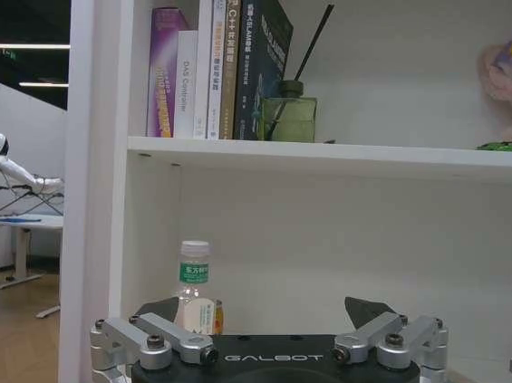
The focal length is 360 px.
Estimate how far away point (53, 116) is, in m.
4.852
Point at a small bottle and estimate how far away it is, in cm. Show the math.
Position in the image: (288, 117)
Opposite edges: (262, 109), (315, 113)
Apparent size = √((315 - 262)² + (113 - 109)²) = 53 px
Real size ≈ 8.4 cm
Distance from the camera = focal length · real size / apparent size = 360 · 8.4 / 53 = 57.1 cm
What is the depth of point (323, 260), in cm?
69.3
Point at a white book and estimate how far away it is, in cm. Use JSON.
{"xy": [187, 36], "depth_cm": 52.8}
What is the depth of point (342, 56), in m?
0.671
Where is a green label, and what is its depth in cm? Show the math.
Position in the image: (193, 273)
Opposite edges: (179, 272), (207, 272)
Apparent size = 207 - 179 = 28 px
Real size ≈ 3.9 cm
Distance from the camera = focal length · real size / apparent size = 360 · 3.9 / 28 = 50.1 cm
